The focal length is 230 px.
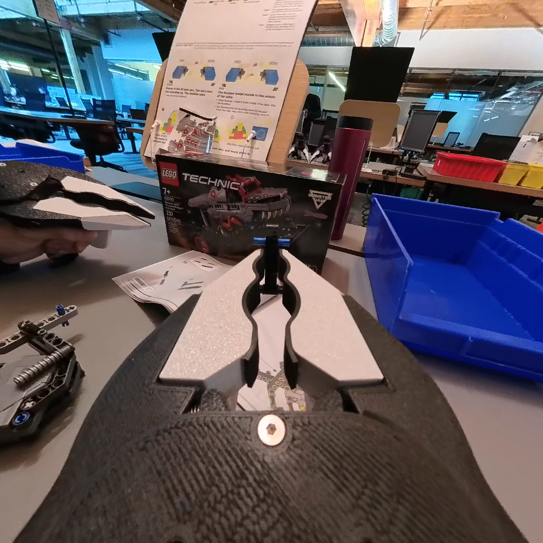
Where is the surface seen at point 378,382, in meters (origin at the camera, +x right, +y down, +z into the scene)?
(0.030, 0.031, 0.064)

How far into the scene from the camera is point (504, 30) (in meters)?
4.464

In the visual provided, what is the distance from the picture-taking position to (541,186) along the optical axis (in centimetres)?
120.5

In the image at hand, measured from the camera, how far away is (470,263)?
41.7 centimetres

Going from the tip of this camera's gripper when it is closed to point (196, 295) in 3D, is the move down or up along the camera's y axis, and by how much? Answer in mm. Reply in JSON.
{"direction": "down", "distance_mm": 24}

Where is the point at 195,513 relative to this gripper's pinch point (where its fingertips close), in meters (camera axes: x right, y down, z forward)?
(-0.013, 0.056, -0.114)

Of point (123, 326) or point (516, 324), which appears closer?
point (123, 326)

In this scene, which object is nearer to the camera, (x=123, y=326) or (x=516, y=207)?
(x=123, y=326)

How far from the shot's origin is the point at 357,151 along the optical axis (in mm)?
393

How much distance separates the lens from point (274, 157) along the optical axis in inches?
15.63

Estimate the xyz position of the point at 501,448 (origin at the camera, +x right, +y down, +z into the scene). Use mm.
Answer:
(175, 135, 174)

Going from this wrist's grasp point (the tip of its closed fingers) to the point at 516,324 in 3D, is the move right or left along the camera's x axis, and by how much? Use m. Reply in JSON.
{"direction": "right", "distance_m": 0.320}

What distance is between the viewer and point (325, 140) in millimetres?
1579

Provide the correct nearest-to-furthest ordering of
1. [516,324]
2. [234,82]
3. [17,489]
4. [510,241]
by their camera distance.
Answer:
[17,489] < [516,324] < [510,241] < [234,82]

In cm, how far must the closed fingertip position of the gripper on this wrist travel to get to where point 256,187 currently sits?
17.4

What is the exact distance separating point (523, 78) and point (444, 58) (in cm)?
166.5

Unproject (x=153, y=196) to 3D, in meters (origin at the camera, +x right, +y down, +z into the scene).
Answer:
(-0.316, -0.201, 0.610)

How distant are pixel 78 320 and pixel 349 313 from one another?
0.277 metres

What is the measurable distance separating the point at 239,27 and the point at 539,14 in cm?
727.1

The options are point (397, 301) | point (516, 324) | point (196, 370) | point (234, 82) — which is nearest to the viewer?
point (196, 370)

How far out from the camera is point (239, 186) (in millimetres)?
304

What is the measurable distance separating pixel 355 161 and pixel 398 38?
7.161 metres

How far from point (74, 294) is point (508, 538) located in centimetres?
35.5

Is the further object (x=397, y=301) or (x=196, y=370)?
(x=397, y=301)

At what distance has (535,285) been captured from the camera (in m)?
0.289

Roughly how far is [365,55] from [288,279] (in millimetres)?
1591

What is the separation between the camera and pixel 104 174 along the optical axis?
753mm
